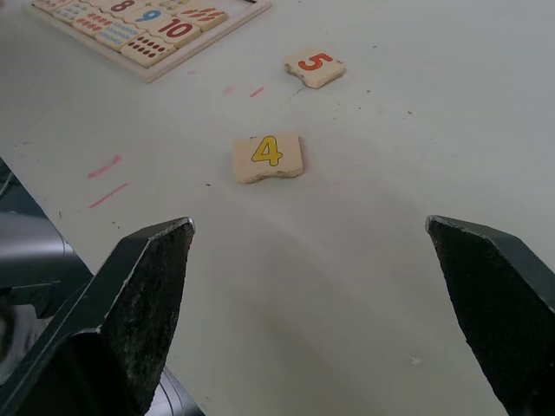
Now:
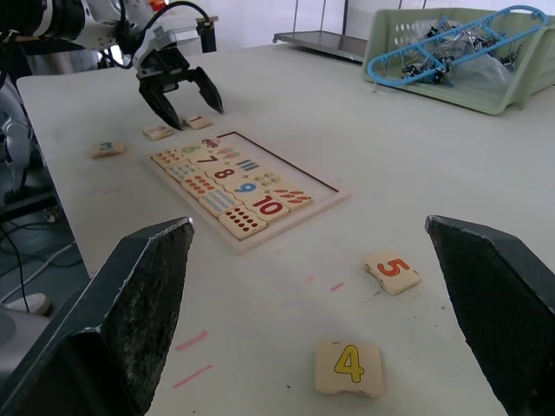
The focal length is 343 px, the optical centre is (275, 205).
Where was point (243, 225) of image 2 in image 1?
[148, 52]
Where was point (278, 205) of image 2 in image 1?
[188, 26]
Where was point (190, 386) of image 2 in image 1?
[106, 204]
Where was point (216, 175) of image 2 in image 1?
[113, 9]
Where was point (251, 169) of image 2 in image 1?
out of view
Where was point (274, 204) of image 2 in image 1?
[182, 25]
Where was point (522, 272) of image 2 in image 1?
on the gripper
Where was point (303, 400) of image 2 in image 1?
[223, 193]
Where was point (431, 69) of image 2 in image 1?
out of view
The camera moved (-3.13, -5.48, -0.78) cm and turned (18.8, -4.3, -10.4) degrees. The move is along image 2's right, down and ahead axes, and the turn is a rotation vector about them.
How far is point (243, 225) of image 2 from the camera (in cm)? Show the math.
Match in image 1: (148, 52)
Lens distortion: small
With the camera's turn undone = (148, 52) rotated by (-18.8, 4.3, 10.4) degrees = (203, 159)
Disparity in y = 159 − 225 = -66 px
Pixels from centre = 159 − 205 = -46 px
Depth = (focal length × move down − pixels from centre × move ahead) / disparity = (343 × (-5.48) − (-46) × (-0.78)) / (-66) = (-1879.64 − 35.88) / (-66) = -1915.52 / (-66) = 29.0 cm
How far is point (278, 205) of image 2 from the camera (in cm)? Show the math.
Match in image 1: (188, 26)
Lens distortion: small
With the camera's turn undone = (188, 26) rotated by (-18.8, 4.3, 10.4) degrees = (243, 144)
Disparity in y = 144 − 205 = -61 px
Pixels from centre = 144 − 205 = -61 px
Depth = (focal length × move down − pixels from centre × move ahead) / disparity = (343 × (-5.48) − (-61) × (-0.78)) / (-61) = (-1879.64 − 47.58) / (-61) = -1927.22 / (-61) = 31.6 cm
